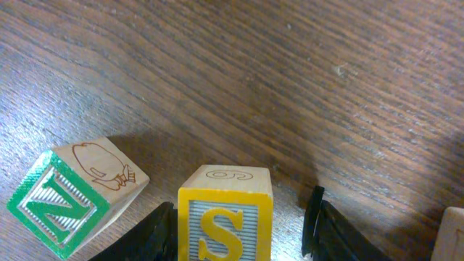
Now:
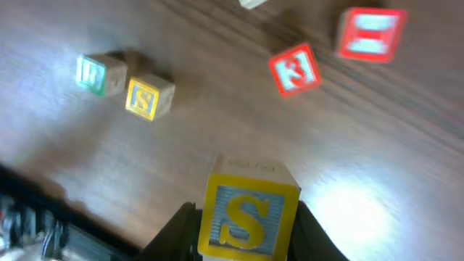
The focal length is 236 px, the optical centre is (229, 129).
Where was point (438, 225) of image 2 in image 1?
out of view
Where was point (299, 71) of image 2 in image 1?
out of view
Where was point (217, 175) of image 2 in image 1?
moved
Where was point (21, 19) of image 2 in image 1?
out of view
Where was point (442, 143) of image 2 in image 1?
out of view
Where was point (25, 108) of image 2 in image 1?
out of view
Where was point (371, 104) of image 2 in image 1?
out of view
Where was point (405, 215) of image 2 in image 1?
out of view
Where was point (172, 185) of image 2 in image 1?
out of view
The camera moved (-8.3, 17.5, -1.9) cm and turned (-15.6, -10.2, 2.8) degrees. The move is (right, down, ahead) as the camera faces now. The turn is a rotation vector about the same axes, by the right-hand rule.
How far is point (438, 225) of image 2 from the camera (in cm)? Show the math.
Same point in image 1: out of view, so can't triangulate
Depth by eye ~ 20.9 cm
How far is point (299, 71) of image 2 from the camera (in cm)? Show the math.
Same point in image 1: out of view, so can't triangulate
Depth by eye ~ 16.5 cm
